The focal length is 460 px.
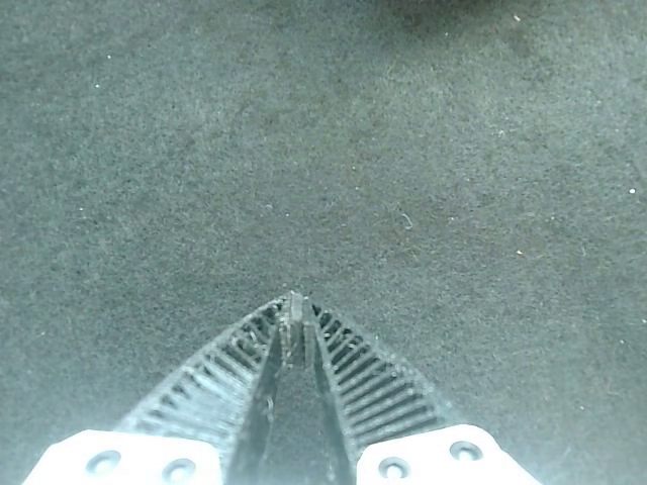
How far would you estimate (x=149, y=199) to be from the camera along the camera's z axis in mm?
151

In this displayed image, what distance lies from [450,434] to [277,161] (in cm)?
9.6

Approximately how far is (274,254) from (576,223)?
0.284ft

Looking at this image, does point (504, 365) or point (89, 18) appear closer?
point (504, 365)

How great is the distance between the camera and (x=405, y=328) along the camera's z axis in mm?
132

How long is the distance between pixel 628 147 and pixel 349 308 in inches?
3.55

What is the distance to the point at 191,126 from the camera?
0.499 feet

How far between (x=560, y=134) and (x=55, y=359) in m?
0.170

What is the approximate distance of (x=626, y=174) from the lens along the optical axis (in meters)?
0.127

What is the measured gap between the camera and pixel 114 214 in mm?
153

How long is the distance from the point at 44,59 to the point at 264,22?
8.2 centimetres

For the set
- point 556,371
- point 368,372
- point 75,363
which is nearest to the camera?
point 368,372

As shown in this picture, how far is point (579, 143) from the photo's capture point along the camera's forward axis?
0.130 metres

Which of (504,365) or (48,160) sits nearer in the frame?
(504,365)

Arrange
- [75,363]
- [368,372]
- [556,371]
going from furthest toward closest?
1. [75,363]
2. [556,371]
3. [368,372]

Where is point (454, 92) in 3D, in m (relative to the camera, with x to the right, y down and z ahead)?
(0.041, -0.043, 0.139)

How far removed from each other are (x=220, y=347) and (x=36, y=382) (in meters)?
0.088

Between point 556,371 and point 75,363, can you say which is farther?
point 75,363

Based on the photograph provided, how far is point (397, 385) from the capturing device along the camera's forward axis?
91 millimetres

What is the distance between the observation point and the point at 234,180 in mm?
147

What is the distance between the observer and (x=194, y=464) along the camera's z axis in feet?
0.231

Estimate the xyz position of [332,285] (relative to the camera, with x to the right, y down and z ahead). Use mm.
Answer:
(4, 15, 137)

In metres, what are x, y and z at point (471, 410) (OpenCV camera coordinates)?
(0.042, 0.048, 0.126)
